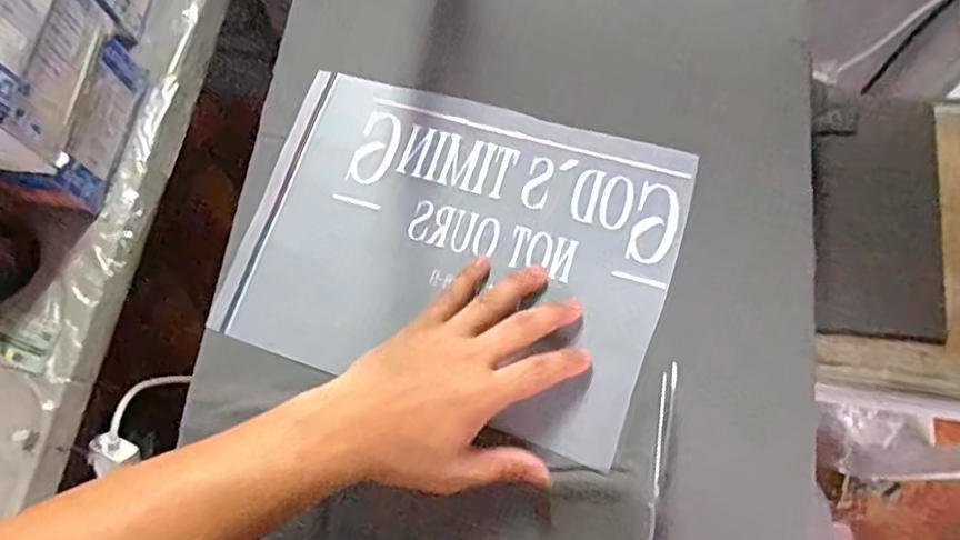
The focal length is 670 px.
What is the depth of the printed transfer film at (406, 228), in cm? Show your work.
Edge pixels: (266, 190), (662, 313)
Actual size ~ 29.5 cm
Apparent size = sqrt((662 - 266)**2 + (313 - 190)**2) = 415 px
Distance from the camera = focal length * actual size / apparent size = 670 * 29.5 / 415 = 47.6 cm
